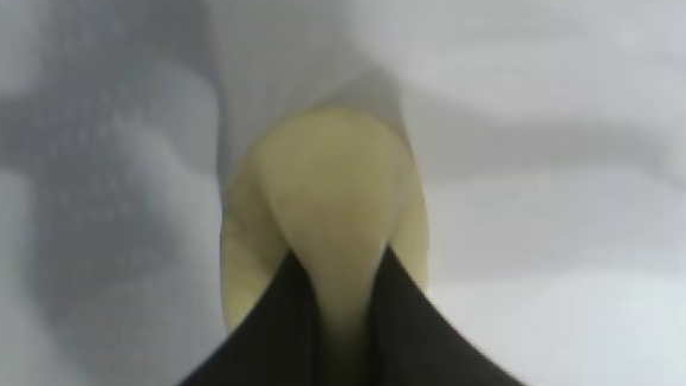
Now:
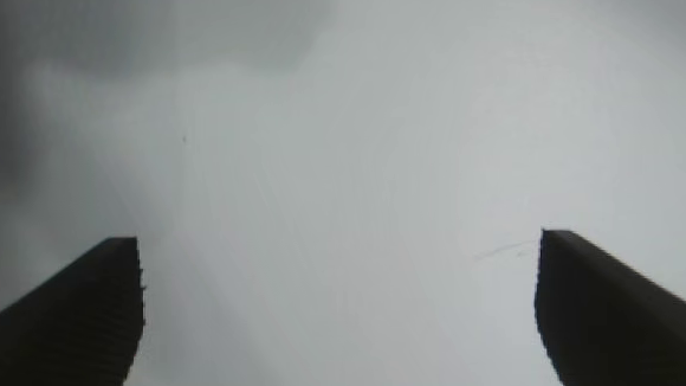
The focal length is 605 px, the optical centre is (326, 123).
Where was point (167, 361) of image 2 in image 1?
out of view
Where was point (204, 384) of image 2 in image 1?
out of view
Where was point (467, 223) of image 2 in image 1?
out of view
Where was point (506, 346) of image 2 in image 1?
out of view
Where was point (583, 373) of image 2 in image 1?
on the gripper
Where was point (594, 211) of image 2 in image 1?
out of view
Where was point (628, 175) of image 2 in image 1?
out of view
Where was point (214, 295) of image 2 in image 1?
out of view
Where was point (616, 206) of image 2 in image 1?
out of view
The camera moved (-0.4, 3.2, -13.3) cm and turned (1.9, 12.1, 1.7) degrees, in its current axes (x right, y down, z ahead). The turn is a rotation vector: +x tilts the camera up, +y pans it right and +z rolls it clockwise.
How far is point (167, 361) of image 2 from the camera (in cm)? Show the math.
Same point in image 1: out of view, so can't triangulate
Estimated depth: about 32.6 cm
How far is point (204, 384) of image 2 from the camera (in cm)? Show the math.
Same point in image 1: out of view, so can't triangulate
Estimated depth: about 32.8 cm
